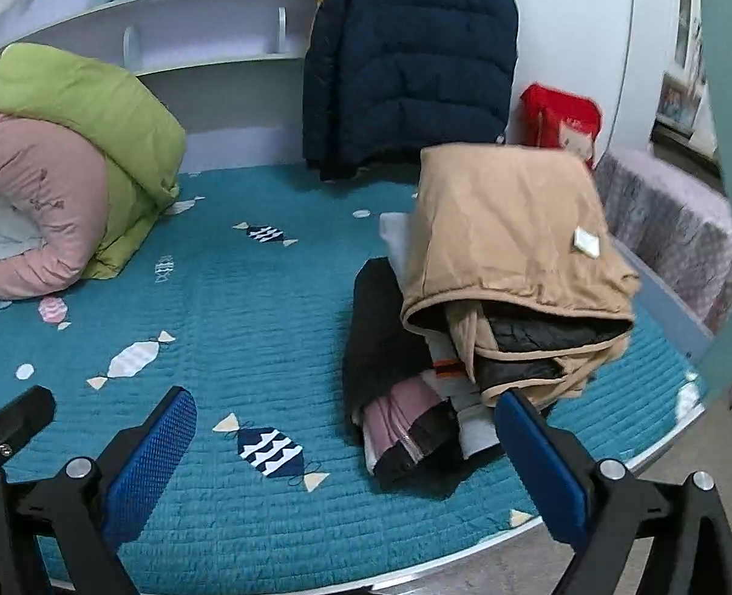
Q1. Please estimate how far the red bag at 559,119 lies from the folded tan jacket at 508,231.
A1. 1237mm

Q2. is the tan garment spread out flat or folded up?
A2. It's folded up and sitting on top of other clothes.

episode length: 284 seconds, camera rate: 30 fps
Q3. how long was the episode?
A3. The episode was 284 seconds long.

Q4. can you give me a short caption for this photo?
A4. A robot gripper reaches over a bed with piled clothes and bedding on it.

Q5. I need the actual distance from point 301,259 to the teal bed cover at 235,304, not the on-screen one.
A5. 182mm

Q6. Guess how far the red bag at 559,119 is from the lens.
A6. 1196mm

Q7. How far is the folded tan jacket at 508,231 from me, looking through this camera?
A7. 331mm

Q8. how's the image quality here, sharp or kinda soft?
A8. It's a bit soft and grainy, but the main things are still easy to make out.

